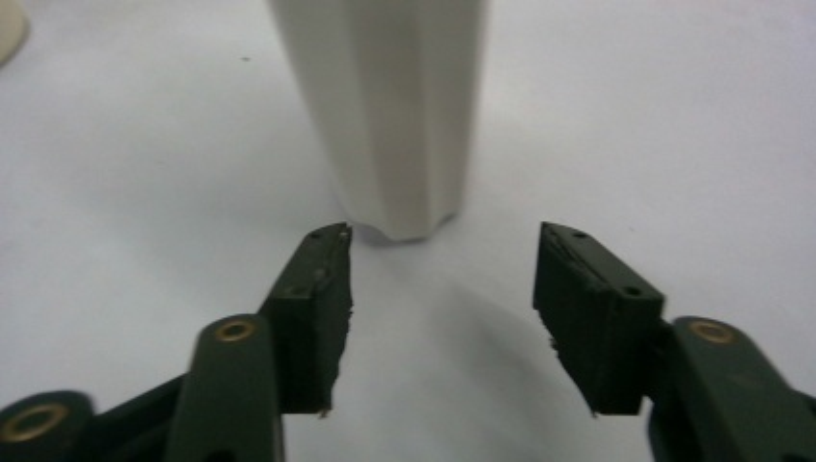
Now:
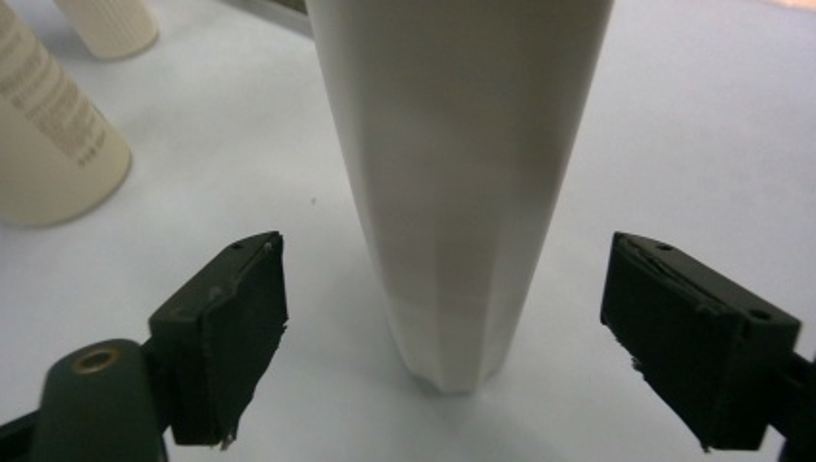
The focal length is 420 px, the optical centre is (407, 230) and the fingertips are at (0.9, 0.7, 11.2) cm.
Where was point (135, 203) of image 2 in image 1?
[35, 71]
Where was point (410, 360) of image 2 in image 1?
[355, 214]
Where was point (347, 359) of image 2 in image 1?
[283, 216]
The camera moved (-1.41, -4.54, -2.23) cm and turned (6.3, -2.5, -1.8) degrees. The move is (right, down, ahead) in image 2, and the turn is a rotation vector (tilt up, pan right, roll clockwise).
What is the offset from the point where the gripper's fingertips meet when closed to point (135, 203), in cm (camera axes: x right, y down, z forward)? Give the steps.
In image 1: (35, 71)
Lens distortion: small
With the camera's turn undone = (35, 71) rotated by (-6.3, 2.5, 1.8) degrees = (83, 116)
Shift in y = 116 − 203 = -87 px
Pixels from centre = 116 − 230 = -114 px
Depth = (focal length × move down − pixels from centre × move ahead) / shift = (420 × (-4.54) − (-114) × (-2.23)) / (-87) = (-1906.8 − 254.22) / (-87) = -2161.02 / (-87) = 24.8 cm
Right of the camera = (x − centre x) × depth / focal length = (135 − 407) × 24.8 / 420 = -16.1 cm
Down from the camera = (y − centre y) × depth / focal length = (203 − 230) × 24.8 / 420 = -1.6 cm
Offset = (right, down, depth) − fingertips = (-16.1, -1.6, 24.8) − (0.9, 0.7, 11.2) = (-17.0, -2.3, 13.6) cm
Would closing now pinch that exact spot? no
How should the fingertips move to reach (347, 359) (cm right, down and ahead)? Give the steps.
In image 1: (283, 216)
Lens distortion: small
With the camera's turn undone = (283, 216) rotated by (-6.3, 2.5, 1.8) degrees = (302, 259)
Shift in y = 259 − 359 = -100 px
Pixels from centre = 259 − 230 = 29 px
Depth = (focal length × move down − pixels from centre × move ahead) / shift = (420 × (-4.54) − 29 × (-2.23)) / (-100) = (-1906.8 − (-64.67)) / (-100) = -1842.13 / (-100) = 18.4 cm
Right of the camera = (x − centre x) × depth / focal length = (347 − 407) × 18.4 / 420 = -2.6 cm
Down from the camera = (y − centre y) × depth / focal length = (359 − 230) × 18.4 / 420 = 5.7 cm
Offset = (right, down, depth) − fingertips = (-2.6, 5.7, 18.4) − (0.9, 0.7, 11.2) = (-3.5, 5.0, 7.2) cm
Would closing now pinch that exact spot? no
